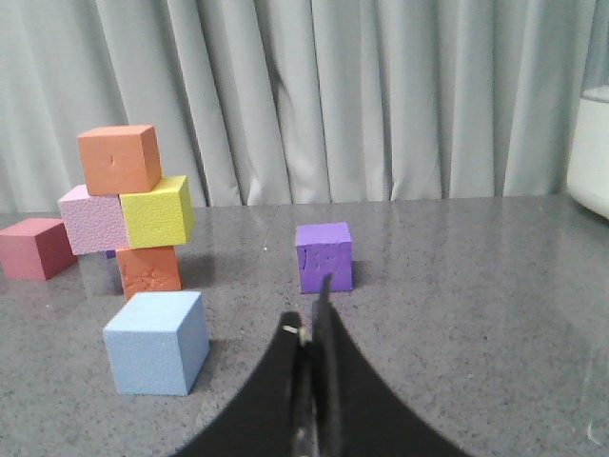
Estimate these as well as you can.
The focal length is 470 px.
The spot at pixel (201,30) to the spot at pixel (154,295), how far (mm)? about 496 millimetres
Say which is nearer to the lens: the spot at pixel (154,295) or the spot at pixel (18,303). the spot at pixel (154,295)
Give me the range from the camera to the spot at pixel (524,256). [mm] about 568 millimetres
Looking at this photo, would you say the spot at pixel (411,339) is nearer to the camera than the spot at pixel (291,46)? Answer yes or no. yes
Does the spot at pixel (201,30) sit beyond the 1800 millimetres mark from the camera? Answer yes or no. no
